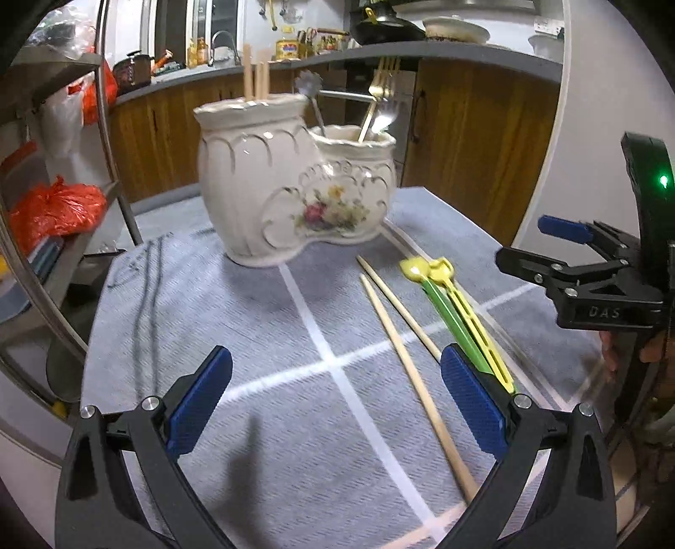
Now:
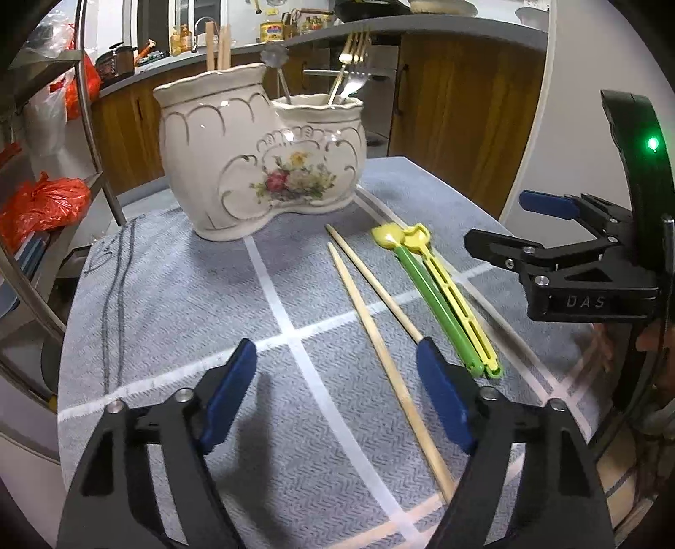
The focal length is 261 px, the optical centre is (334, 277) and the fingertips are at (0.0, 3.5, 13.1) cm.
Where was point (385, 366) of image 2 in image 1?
[417, 390]
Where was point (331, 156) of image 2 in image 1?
[366, 191]
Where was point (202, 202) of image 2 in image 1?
[242, 230]
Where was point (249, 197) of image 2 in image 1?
[288, 227]
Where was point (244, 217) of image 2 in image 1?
[280, 245]
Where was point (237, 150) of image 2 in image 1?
[281, 182]
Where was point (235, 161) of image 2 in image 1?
[279, 193]
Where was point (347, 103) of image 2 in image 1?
[381, 140]
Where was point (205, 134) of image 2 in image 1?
[251, 164]
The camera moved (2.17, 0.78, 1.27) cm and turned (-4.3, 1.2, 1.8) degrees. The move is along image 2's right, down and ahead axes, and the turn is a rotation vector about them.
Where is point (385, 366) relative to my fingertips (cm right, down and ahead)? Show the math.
Match in image 1: (417, 390)
Lens distortion: too large to triangulate
Estimated depth ≈ 13.2 cm
Right of the camera ≈ 2.7 cm
Down from the camera ≈ 4.7 cm
From the fingertips = (right, down, depth) - fingertips = (2.7, 4.7, 13.2) - (0.0, 3.5, 13.1) = (2.7, 1.2, 0.1) cm
Between the fingers? maybe
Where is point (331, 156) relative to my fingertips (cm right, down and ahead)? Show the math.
Match in image 1: (366, 191)
Lens distortion: too large to triangulate
Estimated depth ≈ 18.3 cm
Right of the camera ≈ -0.2 cm
Down from the camera ≈ -9.2 cm
From the fingertips = (right, down, depth) - fingertips = (-0.2, -9.2, 18.3) - (0.0, 3.5, 13.1) = (-0.2, -12.7, 5.2) cm
Between the fingers? no
